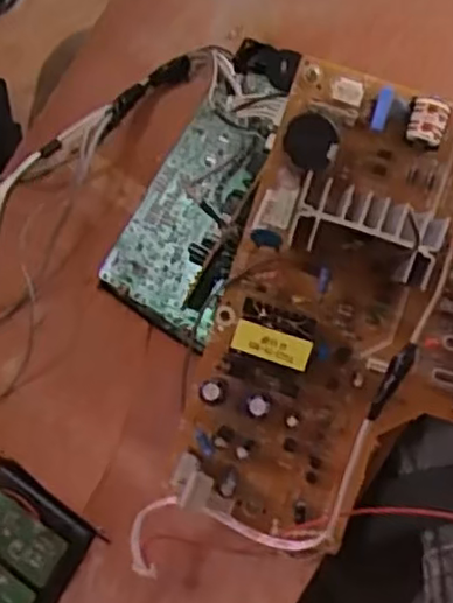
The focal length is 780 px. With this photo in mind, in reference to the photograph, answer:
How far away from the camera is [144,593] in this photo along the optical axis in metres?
0.362

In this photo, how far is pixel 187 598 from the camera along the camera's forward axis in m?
0.356

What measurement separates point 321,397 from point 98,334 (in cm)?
12.2

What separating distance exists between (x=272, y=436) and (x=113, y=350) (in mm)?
98

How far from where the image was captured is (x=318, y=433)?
0.330m

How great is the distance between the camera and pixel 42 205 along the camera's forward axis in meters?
0.411

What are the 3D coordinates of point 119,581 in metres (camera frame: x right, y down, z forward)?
(-0.049, 0.129, 0.367)

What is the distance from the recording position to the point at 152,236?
1.242ft

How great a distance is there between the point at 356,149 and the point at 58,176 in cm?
16.9

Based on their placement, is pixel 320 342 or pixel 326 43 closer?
pixel 320 342

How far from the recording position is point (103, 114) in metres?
0.389

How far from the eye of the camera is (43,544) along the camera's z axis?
0.368 meters

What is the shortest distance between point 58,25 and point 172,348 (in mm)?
342

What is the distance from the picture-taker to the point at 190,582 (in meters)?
0.356

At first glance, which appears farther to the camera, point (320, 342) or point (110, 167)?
point (110, 167)

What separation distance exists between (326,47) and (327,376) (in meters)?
0.169

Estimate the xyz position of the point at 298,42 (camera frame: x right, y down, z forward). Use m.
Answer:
(0.036, -0.130, 0.386)

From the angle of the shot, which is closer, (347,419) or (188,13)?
(347,419)

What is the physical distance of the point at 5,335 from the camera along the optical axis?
0.404 metres

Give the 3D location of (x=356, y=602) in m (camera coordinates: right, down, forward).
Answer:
(0.068, 0.156, 0.408)

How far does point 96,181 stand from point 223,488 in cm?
17.6
